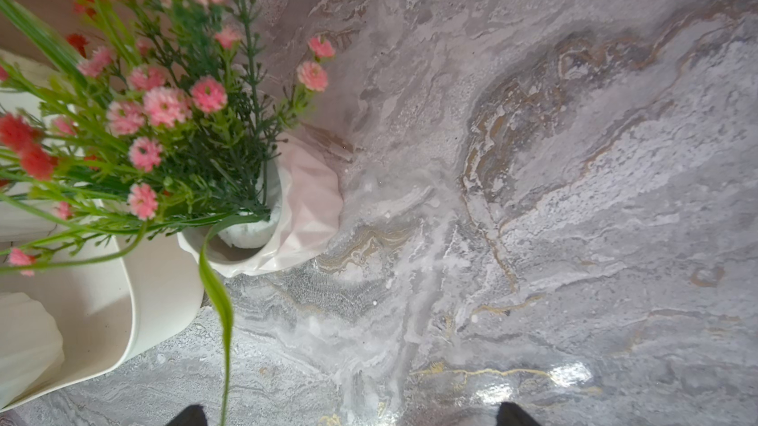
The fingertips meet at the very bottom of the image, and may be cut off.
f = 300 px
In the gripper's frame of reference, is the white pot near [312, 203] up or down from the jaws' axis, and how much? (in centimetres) The up/down offset of the white pot near [312, 203] from the tool axis, in the gripper frame, is 3.1 centimetres up.
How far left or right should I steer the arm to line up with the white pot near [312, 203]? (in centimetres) Approximately 2.2 centimetres to the left.
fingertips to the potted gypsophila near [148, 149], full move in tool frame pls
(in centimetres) The gripper should go 6.2 centimetres to the left, 7.3 centimetres up and 3.2 centimetres forward.
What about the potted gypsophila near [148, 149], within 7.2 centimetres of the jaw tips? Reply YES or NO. NO.
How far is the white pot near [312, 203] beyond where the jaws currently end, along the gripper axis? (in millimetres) Around 111 millimetres forward.
